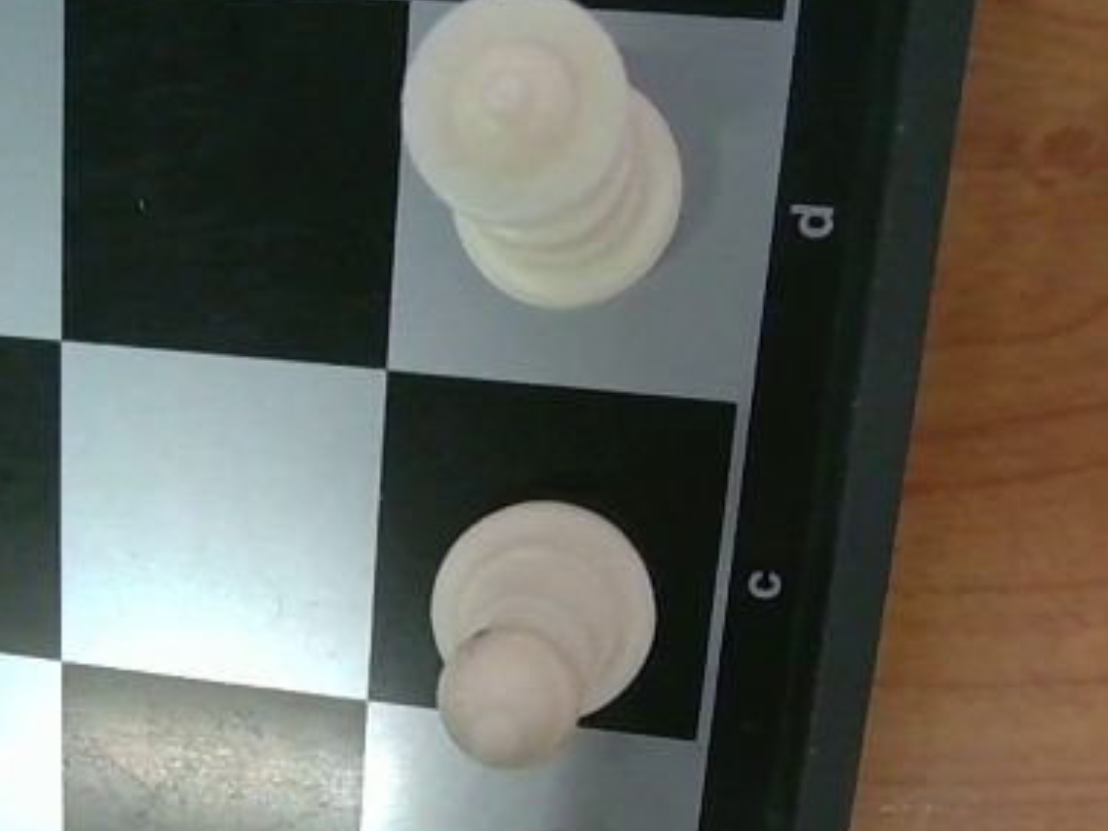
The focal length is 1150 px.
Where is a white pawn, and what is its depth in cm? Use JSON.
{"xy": [551, 159], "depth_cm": 6.2}
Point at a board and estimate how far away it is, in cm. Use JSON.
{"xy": [65, 387], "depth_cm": 10.9}
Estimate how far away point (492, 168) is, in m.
0.06
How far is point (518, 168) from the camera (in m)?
0.06
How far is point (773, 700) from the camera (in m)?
0.11
